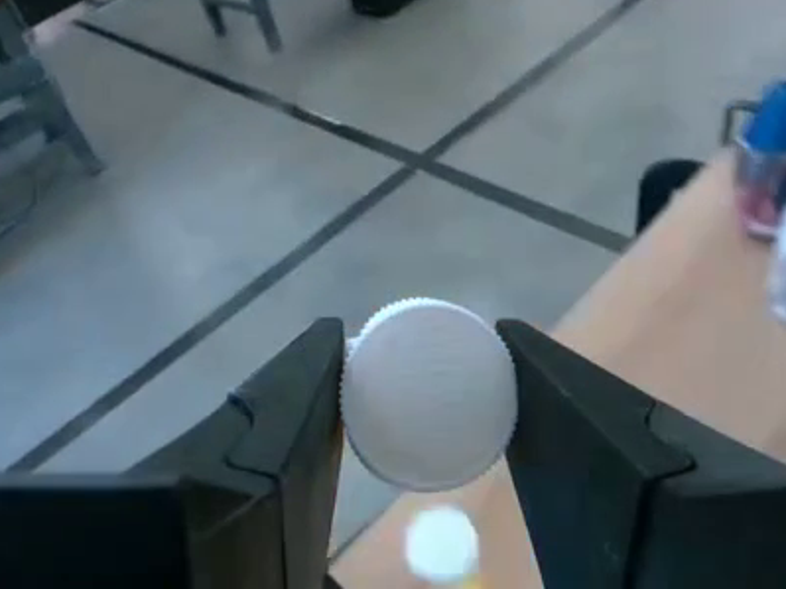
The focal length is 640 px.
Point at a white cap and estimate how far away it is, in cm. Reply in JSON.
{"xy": [440, 542], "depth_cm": 23.3}
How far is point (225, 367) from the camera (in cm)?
180.5
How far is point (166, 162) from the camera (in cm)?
284.4
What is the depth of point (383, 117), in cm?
270.2
